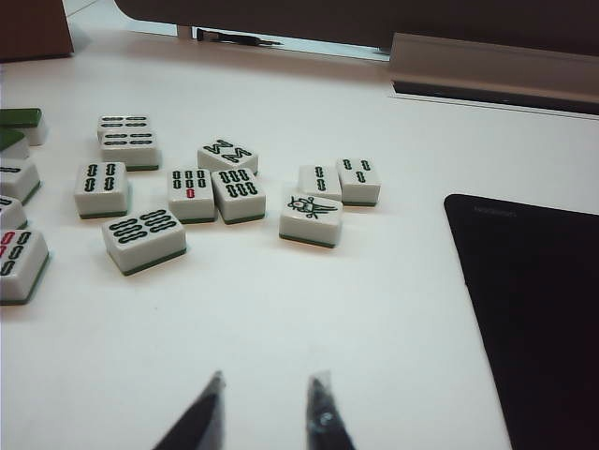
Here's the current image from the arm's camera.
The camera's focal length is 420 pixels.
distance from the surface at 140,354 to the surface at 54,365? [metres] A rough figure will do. Approx. 0.04 metres
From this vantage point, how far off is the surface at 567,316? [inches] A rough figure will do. Approx. 11 inches
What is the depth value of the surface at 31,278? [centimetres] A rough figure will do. Approx. 25 centimetres
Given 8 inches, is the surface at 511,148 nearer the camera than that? No
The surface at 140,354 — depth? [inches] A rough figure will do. Approx. 9 inches
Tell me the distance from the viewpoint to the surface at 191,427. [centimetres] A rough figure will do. Approx. 8 centimetres
